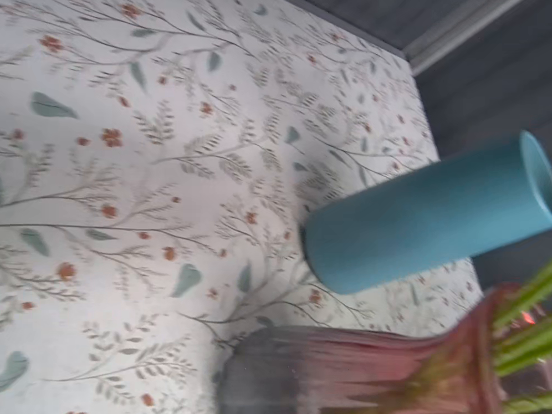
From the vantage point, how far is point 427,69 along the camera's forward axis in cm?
80.2

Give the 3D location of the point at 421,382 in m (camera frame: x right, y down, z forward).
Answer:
(0.070, 0.080, 0.176)

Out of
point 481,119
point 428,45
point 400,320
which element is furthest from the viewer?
point 428,45

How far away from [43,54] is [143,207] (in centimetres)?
13.4

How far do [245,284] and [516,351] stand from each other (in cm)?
22.8

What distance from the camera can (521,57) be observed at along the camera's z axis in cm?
67.4

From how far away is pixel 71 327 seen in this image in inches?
9.56

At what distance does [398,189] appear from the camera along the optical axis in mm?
331

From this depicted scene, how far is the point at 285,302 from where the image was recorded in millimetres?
368

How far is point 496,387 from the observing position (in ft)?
0.462

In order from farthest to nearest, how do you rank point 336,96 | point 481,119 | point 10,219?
point 481,119, point 336,96, point 10,219

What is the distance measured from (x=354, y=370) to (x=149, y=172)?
0.221m

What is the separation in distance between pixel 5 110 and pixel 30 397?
7.21 inches

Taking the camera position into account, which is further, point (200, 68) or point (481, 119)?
point (481, 119)

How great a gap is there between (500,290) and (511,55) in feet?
2.195

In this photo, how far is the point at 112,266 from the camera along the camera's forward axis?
10.76 inches

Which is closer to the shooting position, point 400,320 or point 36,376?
point 36,376

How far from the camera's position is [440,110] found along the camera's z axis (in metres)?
0.779

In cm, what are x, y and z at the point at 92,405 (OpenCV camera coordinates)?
(-12.1, 12.2, 23.5)

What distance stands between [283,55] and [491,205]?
325mm

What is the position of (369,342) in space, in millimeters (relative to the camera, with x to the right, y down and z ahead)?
(57, 78, 224)

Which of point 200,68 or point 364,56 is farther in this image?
point 364,56

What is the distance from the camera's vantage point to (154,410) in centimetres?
25.7
